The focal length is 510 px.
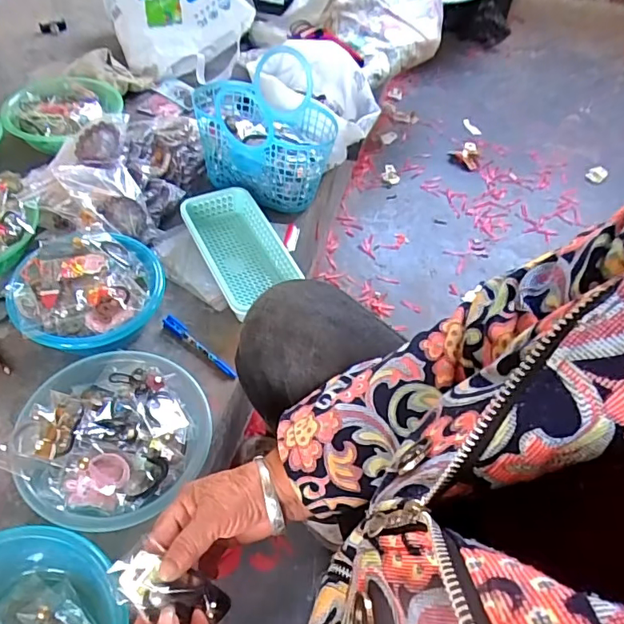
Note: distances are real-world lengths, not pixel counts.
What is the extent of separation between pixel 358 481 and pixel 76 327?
51.3cm

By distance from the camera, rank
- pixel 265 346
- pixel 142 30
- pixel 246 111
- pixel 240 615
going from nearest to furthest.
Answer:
pixel 265 346 < pixel 240 615 < pixel 246 111 < pixel 142 30

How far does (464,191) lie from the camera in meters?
1.43

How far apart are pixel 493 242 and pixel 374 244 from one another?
28.8cm

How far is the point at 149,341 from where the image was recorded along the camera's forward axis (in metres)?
0.81

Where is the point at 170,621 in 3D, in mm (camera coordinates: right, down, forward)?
(-102, 223, 347)

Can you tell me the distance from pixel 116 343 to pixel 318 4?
1.26 metres

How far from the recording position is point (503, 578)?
130mm

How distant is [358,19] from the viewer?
144.8 centimetres

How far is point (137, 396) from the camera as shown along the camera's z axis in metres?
0.65

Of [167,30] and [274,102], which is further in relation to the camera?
[167,30]

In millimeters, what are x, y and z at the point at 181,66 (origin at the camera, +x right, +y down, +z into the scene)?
(-347, -641, 1376)

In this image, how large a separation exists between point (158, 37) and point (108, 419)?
45.87 inches

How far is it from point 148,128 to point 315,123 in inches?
12.67

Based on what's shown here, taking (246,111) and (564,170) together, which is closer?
(246,111)

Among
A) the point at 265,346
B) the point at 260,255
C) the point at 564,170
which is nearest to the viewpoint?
the point at 265,346

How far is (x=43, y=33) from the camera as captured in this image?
4.980 ft

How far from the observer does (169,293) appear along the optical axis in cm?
87.1

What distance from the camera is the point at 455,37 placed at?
1.97 m

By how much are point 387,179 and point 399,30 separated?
0.38 m

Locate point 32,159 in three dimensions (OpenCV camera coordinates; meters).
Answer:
(-0.607, -0.329, 1.092)

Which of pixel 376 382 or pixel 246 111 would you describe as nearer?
pixel 376 382

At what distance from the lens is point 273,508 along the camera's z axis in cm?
39.0
